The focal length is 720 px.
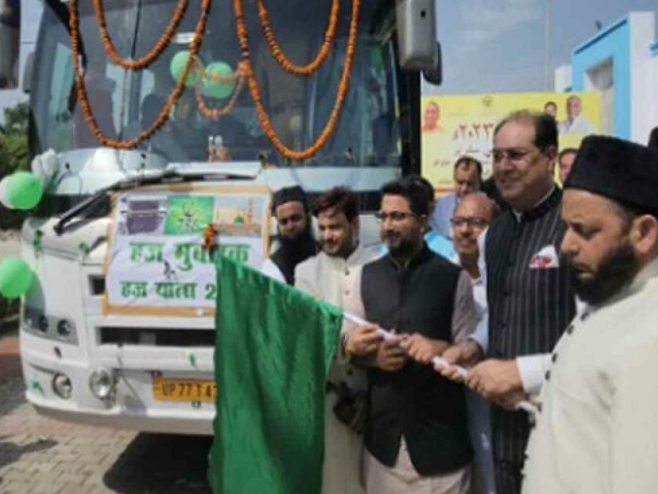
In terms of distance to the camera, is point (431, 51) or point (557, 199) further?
point (431, 51)

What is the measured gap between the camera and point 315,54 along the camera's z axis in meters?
4.27

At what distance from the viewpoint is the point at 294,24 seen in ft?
14.0

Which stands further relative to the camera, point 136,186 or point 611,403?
point 136,186

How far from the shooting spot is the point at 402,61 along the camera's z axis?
411cm

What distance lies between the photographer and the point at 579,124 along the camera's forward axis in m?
15.7

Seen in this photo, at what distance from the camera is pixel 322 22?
14.1ft

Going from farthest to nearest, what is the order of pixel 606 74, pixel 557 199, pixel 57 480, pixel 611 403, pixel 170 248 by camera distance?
pixel 606 74, pixel 57 480, pixel 170 248, pixel 557 199, pixel 611 403

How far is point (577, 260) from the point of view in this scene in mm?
1636

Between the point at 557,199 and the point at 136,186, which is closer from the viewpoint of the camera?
the point at 557,199

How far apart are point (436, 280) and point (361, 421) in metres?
0.63

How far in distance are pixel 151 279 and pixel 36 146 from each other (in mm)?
1413

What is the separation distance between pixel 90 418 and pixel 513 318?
2.52 metres

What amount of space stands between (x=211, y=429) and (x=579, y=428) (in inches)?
104

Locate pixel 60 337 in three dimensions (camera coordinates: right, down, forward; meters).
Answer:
(-1.52, 0.51, 3.99)

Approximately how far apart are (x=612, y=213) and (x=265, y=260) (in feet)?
7.72

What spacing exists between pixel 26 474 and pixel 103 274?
183 centimetres

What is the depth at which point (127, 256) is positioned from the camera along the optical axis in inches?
152

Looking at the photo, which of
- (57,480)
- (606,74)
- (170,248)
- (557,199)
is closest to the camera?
(557,199)

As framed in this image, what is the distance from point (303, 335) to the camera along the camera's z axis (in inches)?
106

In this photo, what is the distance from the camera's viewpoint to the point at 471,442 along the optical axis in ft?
9.11

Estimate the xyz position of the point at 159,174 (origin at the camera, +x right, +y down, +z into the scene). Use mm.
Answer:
(-967, -415, 4040)

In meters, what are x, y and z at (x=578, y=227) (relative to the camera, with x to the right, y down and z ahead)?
(0.56, -0.05, 1.66)
